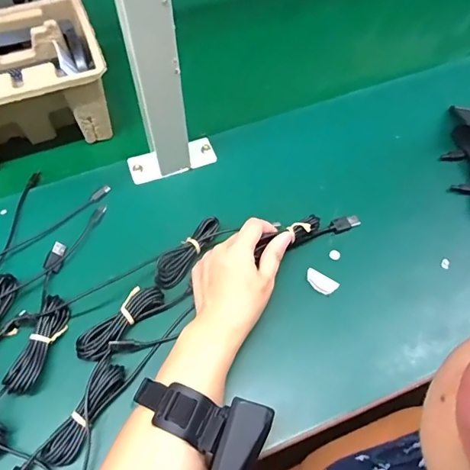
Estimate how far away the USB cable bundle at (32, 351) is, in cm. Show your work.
Opposite edges: (62, 299), (12, 394)
Actual size ≈ 9.9 cm
Size in pixels = √((62 − 12)² + (394 − 299)²) = 107 px
Focal length ≈ 440 px
Distance from the camera = focal length × actual size / size in pixels = 440 × 9.9 / 107 = 40.7 cm
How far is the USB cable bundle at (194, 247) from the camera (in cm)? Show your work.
Opposite edges: (154, 282), (219, 223)
Actual size ≈ 9.1 cm
Size in pixels = √((219 − 154)² + (282 − 223)²) = 88 px
Distance from the camera = focal length × actual size / size in pixels = 440 × 9.1 / 88 = 45.5 cm
